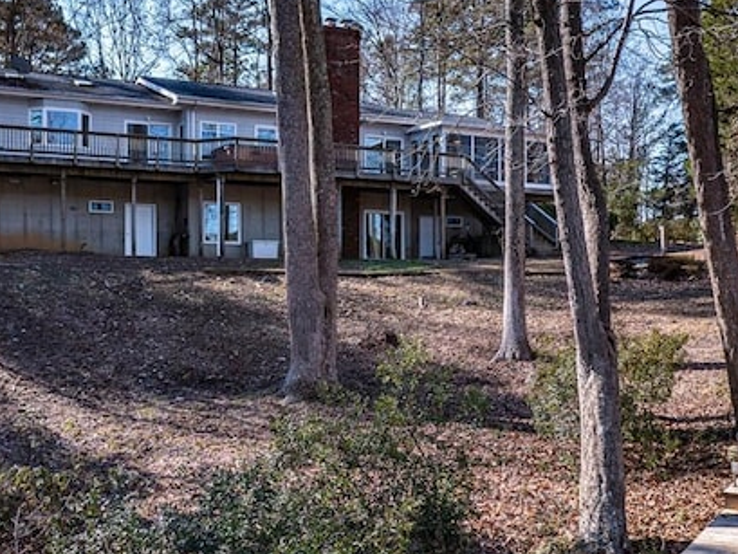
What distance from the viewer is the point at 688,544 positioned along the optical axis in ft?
16.8

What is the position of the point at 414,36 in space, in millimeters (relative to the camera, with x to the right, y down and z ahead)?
(532, -2845, 9518)

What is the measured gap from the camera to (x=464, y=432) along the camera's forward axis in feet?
26.2

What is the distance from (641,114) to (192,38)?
56.3 feet

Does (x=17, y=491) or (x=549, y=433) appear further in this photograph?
(x=549, y=433)

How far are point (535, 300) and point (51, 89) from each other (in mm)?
14978

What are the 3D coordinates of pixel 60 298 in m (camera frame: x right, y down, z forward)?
(-5.29, 0.37, 13.49)

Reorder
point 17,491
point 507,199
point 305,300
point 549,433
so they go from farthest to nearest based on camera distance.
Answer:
point 507,199 > point 305,300 > point 549,433 > point 17,491

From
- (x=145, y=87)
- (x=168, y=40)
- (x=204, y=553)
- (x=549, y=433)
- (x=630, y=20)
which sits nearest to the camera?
(x=204, y=553)

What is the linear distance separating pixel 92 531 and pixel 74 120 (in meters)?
20.7

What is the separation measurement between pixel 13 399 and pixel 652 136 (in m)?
26.1

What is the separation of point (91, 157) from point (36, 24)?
1268cm

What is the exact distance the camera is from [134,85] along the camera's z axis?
83.3 feet

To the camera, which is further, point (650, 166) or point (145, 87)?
point (650, 166)

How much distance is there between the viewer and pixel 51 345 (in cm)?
1133

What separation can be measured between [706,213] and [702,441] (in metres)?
2.01

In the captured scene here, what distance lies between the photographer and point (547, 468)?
6959 millimetres

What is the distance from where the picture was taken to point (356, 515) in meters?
4.54

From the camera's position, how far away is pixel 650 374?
6916 mm

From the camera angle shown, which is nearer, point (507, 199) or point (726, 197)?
point (726, 197)

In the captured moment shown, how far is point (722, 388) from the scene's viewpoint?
8332mm

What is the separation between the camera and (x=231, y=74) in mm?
32878

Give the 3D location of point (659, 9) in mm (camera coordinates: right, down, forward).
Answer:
(1893, -1739, 5261)
